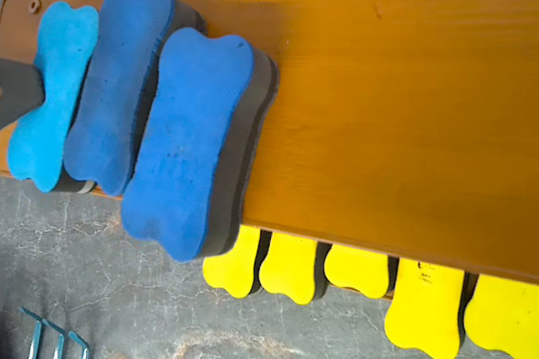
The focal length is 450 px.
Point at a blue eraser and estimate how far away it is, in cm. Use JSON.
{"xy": [69, 27], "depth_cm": 18.1}
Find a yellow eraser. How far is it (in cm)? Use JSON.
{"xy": [513, 310], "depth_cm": 21.5}
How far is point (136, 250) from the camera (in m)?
0.363
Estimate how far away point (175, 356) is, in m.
0.333
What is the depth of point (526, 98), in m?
0.123
